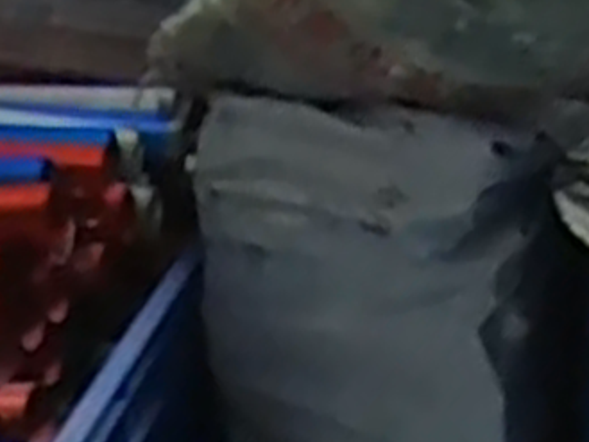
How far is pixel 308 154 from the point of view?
1.22m

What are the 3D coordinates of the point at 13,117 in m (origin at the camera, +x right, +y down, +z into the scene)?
(-0.269, -0.100, 1.352)

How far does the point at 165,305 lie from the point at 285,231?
4.85 inches

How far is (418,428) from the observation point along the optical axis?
126.3 cm

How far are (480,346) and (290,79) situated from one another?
28.3 cm

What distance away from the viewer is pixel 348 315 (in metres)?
1.25

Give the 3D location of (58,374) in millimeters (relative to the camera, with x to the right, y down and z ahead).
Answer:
(-196, 127, 1178)

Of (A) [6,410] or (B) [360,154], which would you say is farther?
(B) [360,154]

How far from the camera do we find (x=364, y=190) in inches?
47.41

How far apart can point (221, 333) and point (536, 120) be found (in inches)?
13.82

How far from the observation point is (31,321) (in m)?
1.14

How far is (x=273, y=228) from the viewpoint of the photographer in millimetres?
1242

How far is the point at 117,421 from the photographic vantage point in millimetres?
1112

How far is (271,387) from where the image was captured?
51.08 inches

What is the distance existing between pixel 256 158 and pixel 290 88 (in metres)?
0.07

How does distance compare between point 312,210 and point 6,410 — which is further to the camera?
point 312,210

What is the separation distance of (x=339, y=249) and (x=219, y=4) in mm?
237

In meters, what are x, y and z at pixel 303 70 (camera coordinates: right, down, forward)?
(0.008, -0.130, 1.212)

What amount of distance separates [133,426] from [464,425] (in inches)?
11.63

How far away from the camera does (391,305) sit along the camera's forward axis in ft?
4.03

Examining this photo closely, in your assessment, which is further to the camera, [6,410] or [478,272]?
[478,272]
